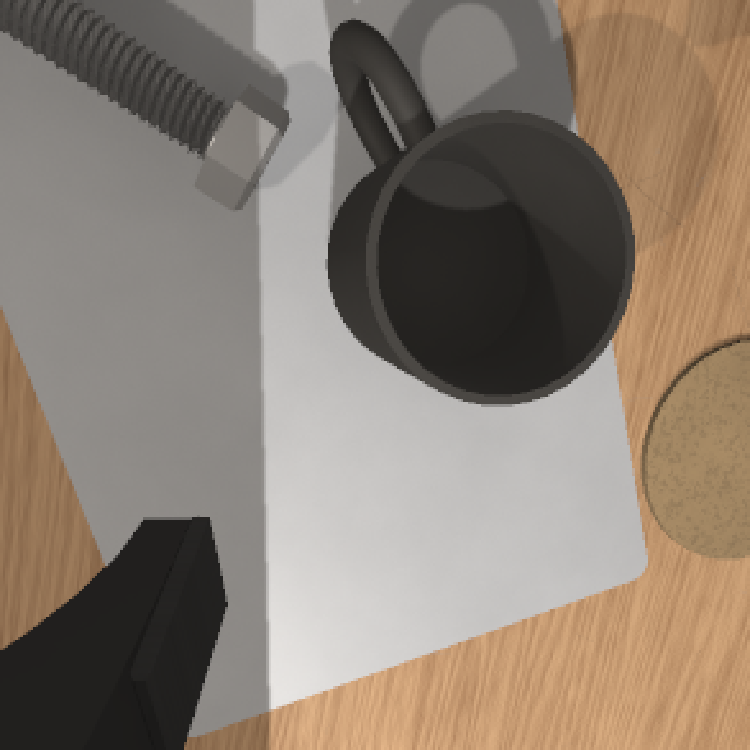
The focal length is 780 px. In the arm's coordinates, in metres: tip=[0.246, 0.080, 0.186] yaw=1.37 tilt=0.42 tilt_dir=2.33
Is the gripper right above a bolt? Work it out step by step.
Bolt: at (134, 80)
Spot straight below the gripper: (315, 362)
Gap right in the image ≈ -0.051 m
Gap up in the image ≈ 0.087 m
Image right, in the arm's axes = (cos(yaw), sin(yaw)) = (cos(1.37), sin(1.37)) = (0.199, 0.980)
Image up, in the arm's axes = (-sin(yaw), cos(yaw)) = (-0.980, 0.199)
Move = gap right * image right + gap up * image up = -0.051 * (0.199, 0.980) + 0.087 * (-0.980, 0.199) = (-0.095, -0.033) m
New position = tip + move = (0.246, 0.080) + (-0.095, -0.033) = (0.151, 0.047) m
Distance to move = sqrt((-0.095)^2 + (-0.033)^2) = 0.101 m
Lined up (within 0.02 m)? 0.101 >= 0.02, so no
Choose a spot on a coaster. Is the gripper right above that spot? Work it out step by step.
Coaster: at (741, 449)
Spot straight below the gripper: (315, 362)
Gap right in the image ≈ 0.181 m
Gap up in the image ≈ -0.043 m
Image right, in the arm's axes = (cos(yaw), sin(yaw)) = (cos(1.37), sin(1.37)) = (0.199, 0.980)
Image up, in the arm's axes = (-sin(yaw), cos(yaw)) = (-0.980, 0.199)
Move = gap right * image right + gap up * image up = 0.181 * (0.199, 0.980) + (-0.043) * (-0.980, 0.199) = (0.078, 0.169) m
New position = tip + move = (0.246, 0.080) + (0.078, 0.169) = (0.324, 0.249) m
Distance to move = sqrt(0.078^2 + 0.169^2) = 0.186 m
Lined up (within 0.02 m)? 0.186 >= 0.02, so no
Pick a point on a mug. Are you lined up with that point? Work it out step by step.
Mug: at (474, 239)
Spot straight below the gripper: (315, 362)
Gap right in the image ≈ 0.059 m
Gap up in the image ≈ 0.044 m
Image right, in the arm's axes = (cos(yaw), sin(yaw)) = (cos(1.37), sin(1.37)) = (0.199, 0.980)
Image up, in the arm's axes = (-sin(yaw), cos(yaw)) = (-0.980, 0.199)
Move = gap right * image right + gap up * image up = 0.059 * (0.199, 0.980) + 0.044 * (-0.980, 0.199) = (-0.031, 0.067) m
New position = tip + move = (0.246, 0.080) + (-0.031, 0.067) = (0.215, 0.147) m
Distance to move = sqrt((-0.031)^2 + 0.067^2) = 0.074 m
Lined up (within 0.02 m)? 0.074 >= 0.02, so no
